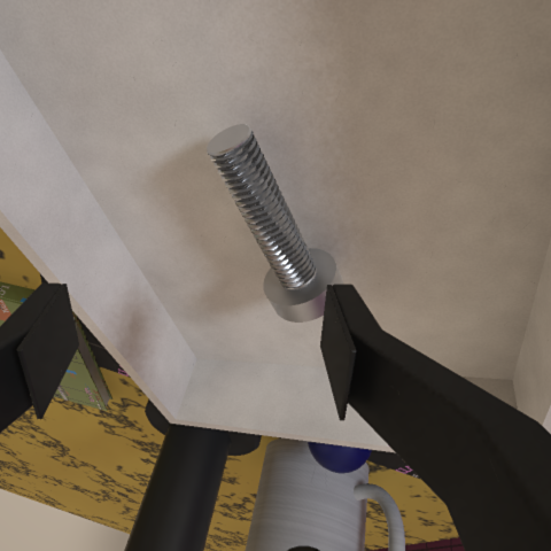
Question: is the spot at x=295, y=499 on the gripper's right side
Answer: yes

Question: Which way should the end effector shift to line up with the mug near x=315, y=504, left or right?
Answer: I'd say right.

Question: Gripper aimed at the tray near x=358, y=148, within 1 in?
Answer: no

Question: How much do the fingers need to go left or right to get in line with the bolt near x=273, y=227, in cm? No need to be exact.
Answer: 2 cm to the right or so.

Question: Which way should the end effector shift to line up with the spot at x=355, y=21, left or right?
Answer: The answer is right.

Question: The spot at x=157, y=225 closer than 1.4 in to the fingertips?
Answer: no

